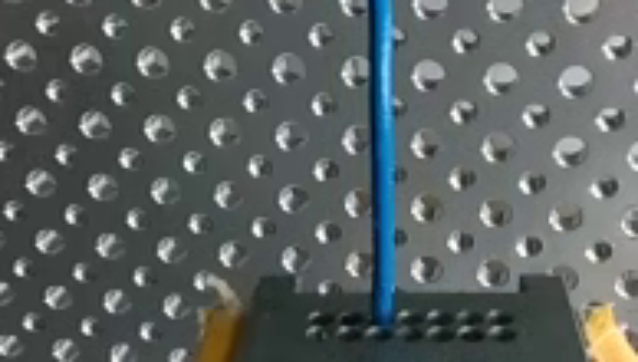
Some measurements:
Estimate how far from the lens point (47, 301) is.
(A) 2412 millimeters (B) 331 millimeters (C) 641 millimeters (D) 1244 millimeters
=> (B) 331 millimeters
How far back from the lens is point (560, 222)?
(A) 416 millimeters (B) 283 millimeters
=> (B) 283 millimeters
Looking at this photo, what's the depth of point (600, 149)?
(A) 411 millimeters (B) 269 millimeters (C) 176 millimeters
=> (B) 269 millimeters
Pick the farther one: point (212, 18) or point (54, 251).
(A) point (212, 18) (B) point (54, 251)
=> (B) point (54, 251)
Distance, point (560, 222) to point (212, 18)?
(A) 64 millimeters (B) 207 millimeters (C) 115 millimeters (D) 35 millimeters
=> (C) 115 millimeters
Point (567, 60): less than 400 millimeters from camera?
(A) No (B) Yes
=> (B) Yes
